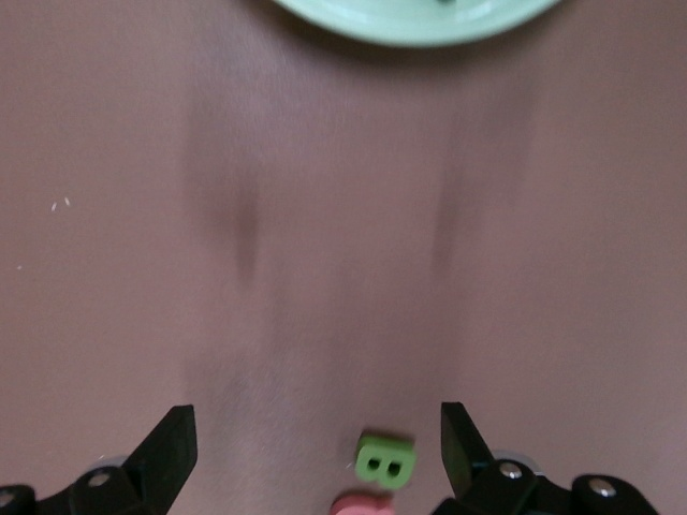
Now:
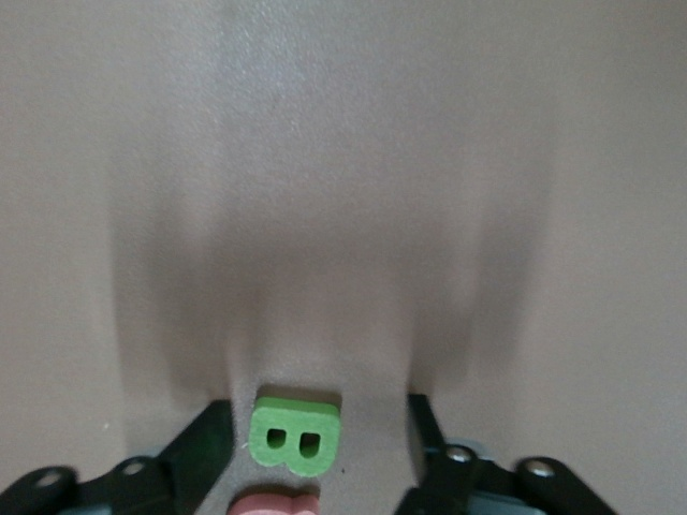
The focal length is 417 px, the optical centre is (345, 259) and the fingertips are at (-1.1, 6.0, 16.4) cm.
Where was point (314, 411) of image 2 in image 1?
[398, 448]
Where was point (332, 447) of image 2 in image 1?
[408, 471]
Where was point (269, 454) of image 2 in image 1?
[367, 474]
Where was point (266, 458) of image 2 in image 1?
[365, 476]
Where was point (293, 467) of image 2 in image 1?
[381, 482]
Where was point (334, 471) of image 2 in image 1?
[404, 485]
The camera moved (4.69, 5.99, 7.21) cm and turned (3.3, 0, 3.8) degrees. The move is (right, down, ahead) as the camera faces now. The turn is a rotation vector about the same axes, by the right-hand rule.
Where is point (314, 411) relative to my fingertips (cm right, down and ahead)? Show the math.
Match in image 1: (398, 448)
Lens distortion: small
Corrected for the turn = (398, 448) rotated by (-3.3, 0, -3.8) degrees = (413, 474)
Shift in x = 413 - 314 = 99 px
Pixels from centre = 413 - 345 = 68 px
Depth = (focal length * move right - pixels from centre * move ahead) / shift = (417 * 4.69 - 68 * 7.21) / 99 = (1955.73 - 490.28) / 99 = 1465.45 / 99 = 14.8 cm
Right of the camera = (x - centre x) * depth / focal length = (314 - 345) * 14.8 / 417 = -1.1 cm
Down from the camera = (y - centre y) * depth / focal length = (411 - 259) * 14.8 / 417 = 5.4 cm
Offset = (right, down, depth) - fingertips = (-1.1, 5.4, 14.8) - (-1.1, 6.0, 16.4) = (0.0, -0.6, -1.6) cm
Would closing now pinch that exact spot? yes
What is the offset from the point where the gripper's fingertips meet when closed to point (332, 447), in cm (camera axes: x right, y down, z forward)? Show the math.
Match in image 1: (408, 471)
Lens distortion: small
Corrected for the turn = (408, 471) rotated by (-3.3, 0, -3.8) degrees = (425, 497)
Shift in x = 425 - 332 = 93 px
Pixels from centre = 425 - 345 = 80 px
Depth = (focal length * move right - pixels from centre * move ahead) / shift = (417 * 4.69 - 80 * 7.21) / 93 = (1955.73 - 576.8) / 93 = 1378.93 / 93 = 14.8 cm
Right of the camera = (x - centre x) * depth / focal length = (332 - 345) * 14.8 / 417 = -0.5 cm
Down from the camera = (y - centre y) * depth / focal length = (447 - 259) * 14.8 / 417 = 6.7 cm
Offset = (right, down, depth) - fingertips = (-0.5, 6.7, 14.8) - (-1.1, 6.0, 16.4) = (0.6, 0.7, -1.6) cm
Would closing now pinch that exact spot? yes
